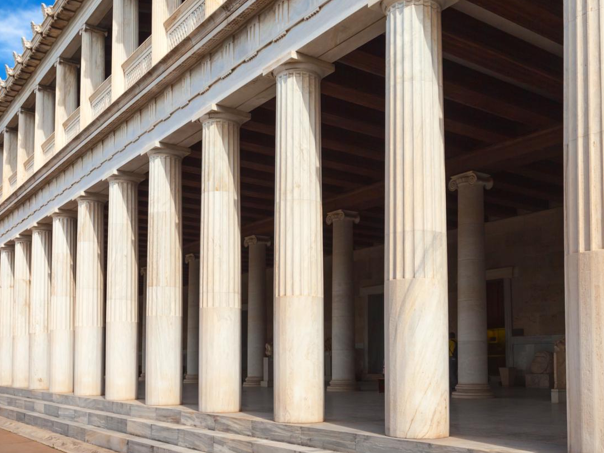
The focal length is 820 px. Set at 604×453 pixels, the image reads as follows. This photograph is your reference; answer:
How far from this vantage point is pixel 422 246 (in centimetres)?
1084

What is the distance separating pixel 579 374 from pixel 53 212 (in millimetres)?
22708

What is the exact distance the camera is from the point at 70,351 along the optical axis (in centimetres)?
2694

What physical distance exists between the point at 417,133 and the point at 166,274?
9.62 metres

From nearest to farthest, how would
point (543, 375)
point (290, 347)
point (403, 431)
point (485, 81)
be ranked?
point (403, 431) → point (290, 347) → point (485, 81) → point (543, 375)

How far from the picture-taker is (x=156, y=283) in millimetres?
19118

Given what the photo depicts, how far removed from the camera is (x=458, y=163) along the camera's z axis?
854 inches

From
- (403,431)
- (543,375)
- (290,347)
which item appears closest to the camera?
(403,431)

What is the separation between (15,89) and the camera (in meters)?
33.2

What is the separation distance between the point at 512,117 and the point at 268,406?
831 cm

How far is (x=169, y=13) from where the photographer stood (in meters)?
19.6

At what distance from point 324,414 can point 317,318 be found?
2.28 meters

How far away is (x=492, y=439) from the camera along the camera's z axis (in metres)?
10.2

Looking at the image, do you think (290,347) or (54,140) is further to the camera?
(54,140)

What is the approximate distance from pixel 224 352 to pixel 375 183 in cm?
1069

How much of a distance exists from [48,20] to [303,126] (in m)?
16.2

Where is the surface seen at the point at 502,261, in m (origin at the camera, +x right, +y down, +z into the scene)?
(7.14, 1.25, 28.87)

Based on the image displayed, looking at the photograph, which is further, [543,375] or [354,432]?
[543,375]

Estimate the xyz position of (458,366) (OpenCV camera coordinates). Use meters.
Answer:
(4.41, 3.95, 22.97)

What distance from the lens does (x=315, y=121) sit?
46.5 ft

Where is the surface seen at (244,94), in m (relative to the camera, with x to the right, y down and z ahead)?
(-1.13, -2.58, 15.95)

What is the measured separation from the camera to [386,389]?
37.1 feet

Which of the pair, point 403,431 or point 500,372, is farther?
point 500,372
